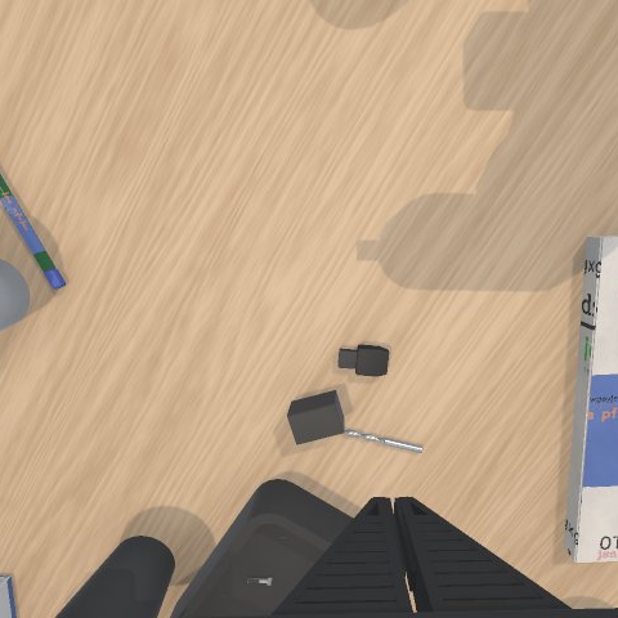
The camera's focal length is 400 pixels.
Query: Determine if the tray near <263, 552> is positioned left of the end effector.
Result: yes
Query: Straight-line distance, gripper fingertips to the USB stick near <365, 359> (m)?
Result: Approximately 0.153 metres.
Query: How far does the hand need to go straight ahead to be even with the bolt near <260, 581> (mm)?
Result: 159 millimetres from the fingertips.
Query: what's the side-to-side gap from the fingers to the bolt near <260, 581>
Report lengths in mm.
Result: 70 millimetres to the left, more or less.
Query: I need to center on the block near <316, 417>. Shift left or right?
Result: left
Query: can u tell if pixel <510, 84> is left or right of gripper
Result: Right, judging by the image.
